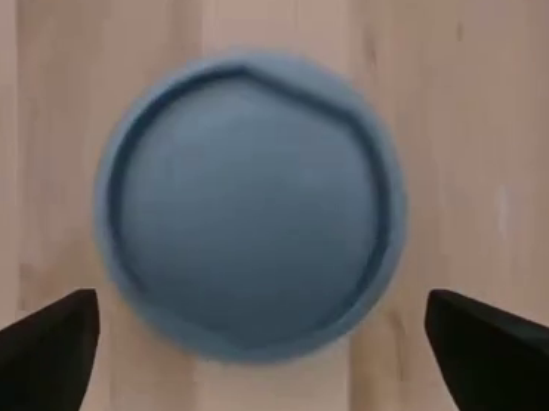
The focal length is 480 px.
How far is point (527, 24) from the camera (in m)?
0.128
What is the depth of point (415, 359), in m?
0.132
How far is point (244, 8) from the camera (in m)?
0.131
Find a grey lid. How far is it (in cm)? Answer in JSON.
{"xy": [252, 192], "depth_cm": 10.3}
